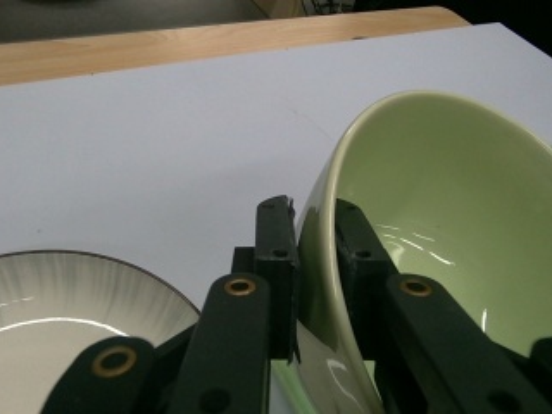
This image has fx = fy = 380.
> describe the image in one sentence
A black gripper holds the rim of a tilted green bowl over a white tabletop, with a pale round dish to the left.
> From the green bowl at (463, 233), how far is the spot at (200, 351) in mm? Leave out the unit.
118
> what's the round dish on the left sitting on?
the white tabletop
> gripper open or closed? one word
closed
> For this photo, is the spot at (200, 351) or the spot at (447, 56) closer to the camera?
spot at (200, 351)
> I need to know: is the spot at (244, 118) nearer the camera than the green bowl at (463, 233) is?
No.
